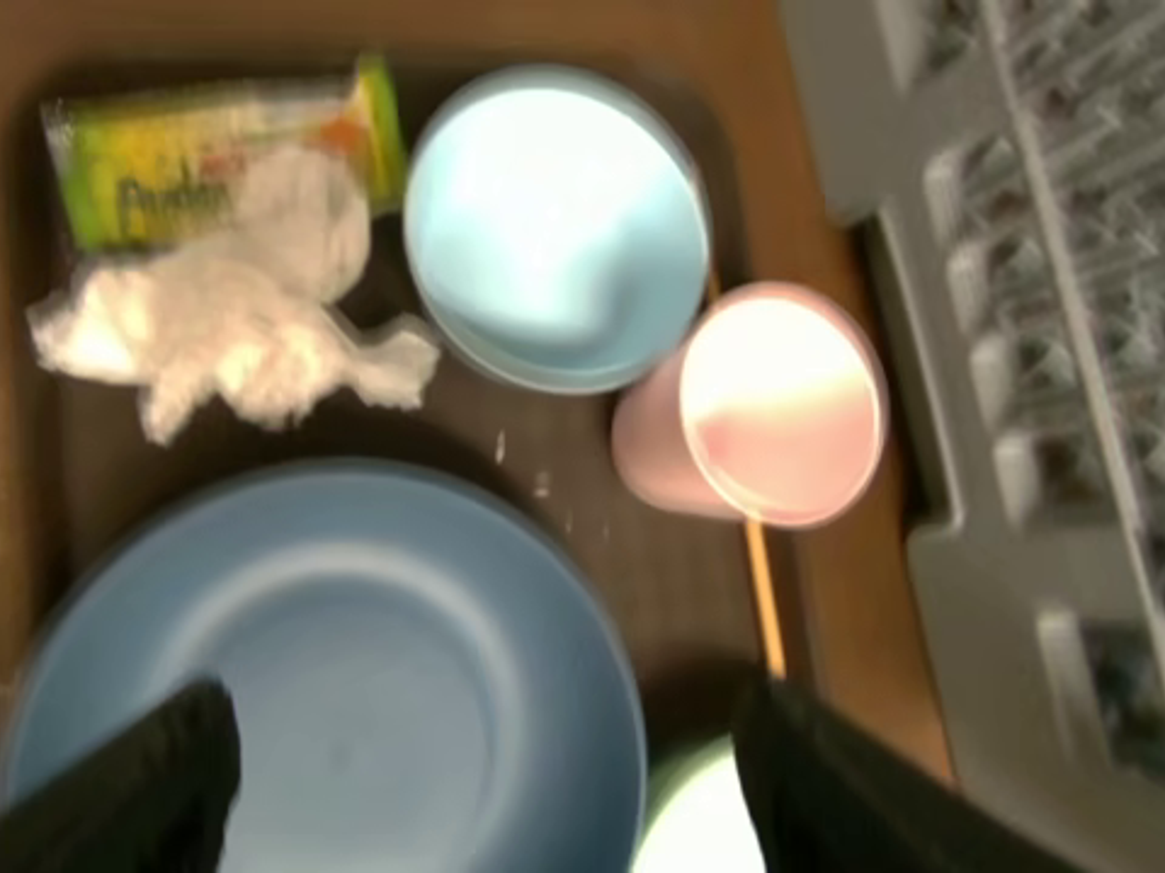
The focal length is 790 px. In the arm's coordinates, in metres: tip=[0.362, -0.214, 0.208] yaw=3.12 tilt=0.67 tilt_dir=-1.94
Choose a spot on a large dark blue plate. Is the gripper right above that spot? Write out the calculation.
Large dark blue plate: pixel (391, 619)
Spot straight below the gripper: (331, 618)
Error right in the picture ~ 0.023 m
Error up in the picture ~ -0.001 m
Picture right, in the arm's axes = (cos(yaw), sin(yaw)) = (cos(3.12), sin(3.12)) = (-1.000, 0.022)
Picture up, in the arm's axes = (-sin(yaw), cos(yaw)) = (-0.022, -1.000)
Move = error right * picture right + error up * picture up = 0.023 * (-1.000, 0.022) + (-0.001) * (-0.022, -1.000) = (-0.023, 0.002) m
New position = tip + move = (0.362, -0.214) + (-0.023, 0.002) = (0.339, -0.212) m
Distance to move = sqrt((-0.023)**2 + 0.002**2) = 0.023 m
Lined up (within 0.02 m)? 0.023 >= 0.02, so no
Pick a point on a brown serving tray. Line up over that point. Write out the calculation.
Brown serving tray: pixel (661, 561)
Spot straight below the gripper: (331, 618)
Error right in the picture ~ 0.137 m
Error up in the picture ~ 0.023 m
Picture right, in the arm's axes = (cos(yaw), sin(yaw)) = (cos(3.12), sin(3.12)) = (-1.000, 0.022)
Picture up, in the arm's axes = (-sin(yaw), cos(yaw)) = (-0.022, -1.000)
Move = error right * picture right + error up * picture up = 0.137 * (-1.000, 0.022) + 0.023 * (-0.022, -1.000) = (-0.138, -0.020) m
New position = tip + move = (0.362, -0.214) + (-0.138, -0.020) = (0.224, -0.234) m
Distance to move = sqrt((-0.138)**2 + (-0.020)**2) = 0.139 m
Lined up before the move (within 0.02 m)? 0.139 >= 0.02, so no
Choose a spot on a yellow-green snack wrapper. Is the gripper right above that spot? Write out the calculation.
Yellow-green snack wrapper: pixel (149, 149)
Spot straight below the gripper: (331, 618)
Error right in the picture ~ -0.076 m
Error up in the picture ~ 0.172 m
Picture right, in the arm's axes = (cos(yaw), sin(yaw)) = (cos(3.12), sin(3.12)) = (-1.000, 0.022)
Picture up, in the arm's axes = (-sin(yaw), cos(yaw)) = (-0.022, -1.000)
Move = error right * picture right + error up * picture up = -0.076 * (-1.000, 0.022) + 0.172 * (-0.022, -1.000) = (0.072, -0.174) m
New position = tip + move = (0.362, -0.214) + (0.072, -0.174) = (0.434, -0.388) m
Distance to move = sqrt(0.072**2 + (-0.174)**2) = 0.188 m
Lined up (within 0.02 m)? 0.188 >= 0.02, so no
